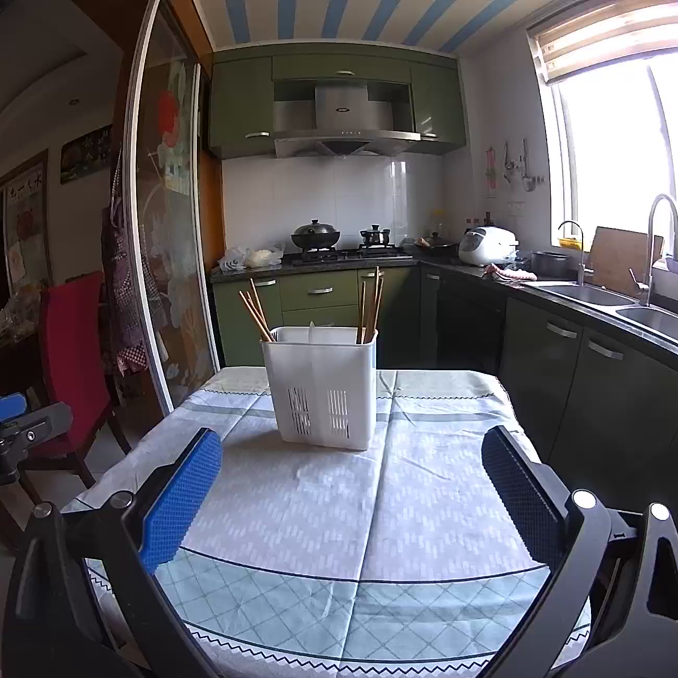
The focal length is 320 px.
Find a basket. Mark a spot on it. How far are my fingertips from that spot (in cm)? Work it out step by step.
Where the fingertips would meet: at (350, 433), depth ≈ 12.9 cm
Basket: at (323, 375), depth ≈ 39.2 cm
Forward = object depth − fingertip depth = 39.2 − 12.9 = 26.3 cm
Right of the fingertips ≈ -3.1 cm
Down from the fingertips ≈ 0.1 cm
Straight-line distance = √(forward² + right² + down²) = √(26.3² + (-3.1)² + 0.1²) = 26.5 cm
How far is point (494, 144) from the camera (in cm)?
167.0
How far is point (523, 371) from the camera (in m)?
1.066
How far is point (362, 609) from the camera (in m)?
0.208
